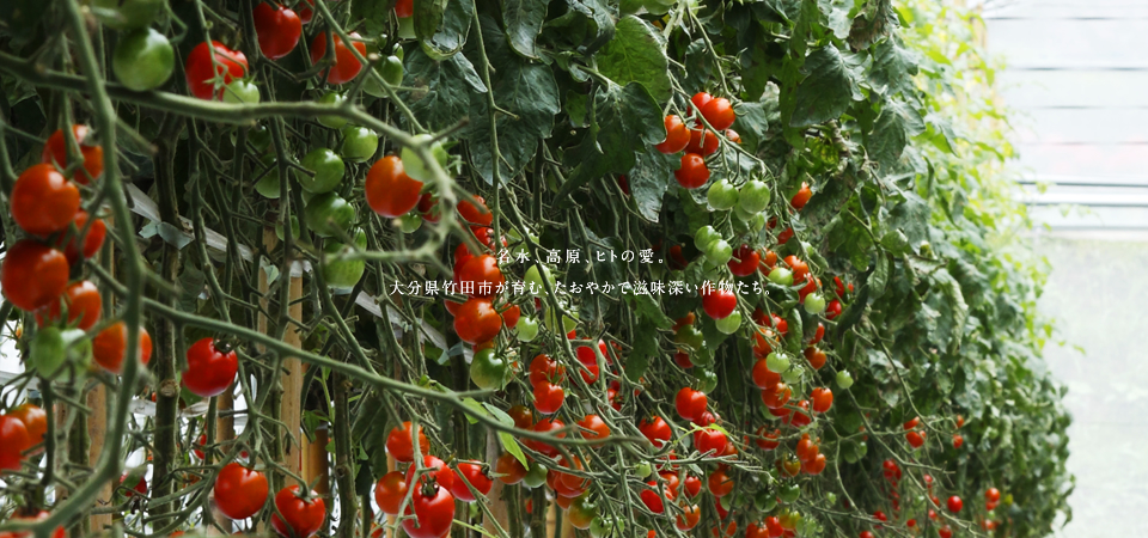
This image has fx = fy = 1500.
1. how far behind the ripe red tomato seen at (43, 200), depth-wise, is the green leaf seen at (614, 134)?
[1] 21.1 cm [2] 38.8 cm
2
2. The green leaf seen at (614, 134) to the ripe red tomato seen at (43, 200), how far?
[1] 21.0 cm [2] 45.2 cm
2
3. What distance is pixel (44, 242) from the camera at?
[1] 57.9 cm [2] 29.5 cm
1
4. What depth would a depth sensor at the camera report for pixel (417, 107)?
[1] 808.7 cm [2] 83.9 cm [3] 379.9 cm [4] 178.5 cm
2
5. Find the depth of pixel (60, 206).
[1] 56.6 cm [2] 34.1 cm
1
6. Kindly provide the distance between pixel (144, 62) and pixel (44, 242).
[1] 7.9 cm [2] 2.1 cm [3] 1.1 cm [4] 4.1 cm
1
